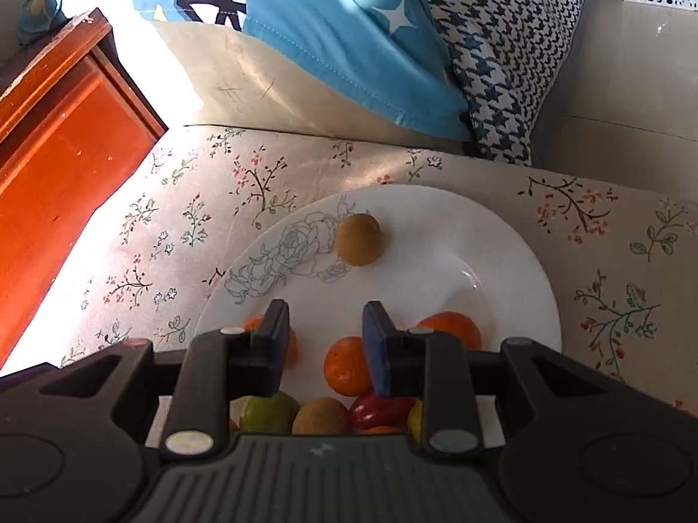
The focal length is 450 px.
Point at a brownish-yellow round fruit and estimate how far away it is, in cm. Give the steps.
Position in the image: (358, 231)
Edges: (359, 214), (359, 266)
Apparent span = 266 - 214 = 52 px
Real span: about 2.9 cm
Distance = focal length * real span / apparent span = 450 * 2.9 / 52 = 25.1 cm
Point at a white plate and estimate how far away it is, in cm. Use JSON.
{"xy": [452, 256], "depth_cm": 23.1}
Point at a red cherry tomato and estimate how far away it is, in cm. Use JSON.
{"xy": [372, 411], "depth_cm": 18.4}
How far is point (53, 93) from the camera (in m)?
0.372
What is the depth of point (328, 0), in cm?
23.4
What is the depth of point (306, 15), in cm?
24.8
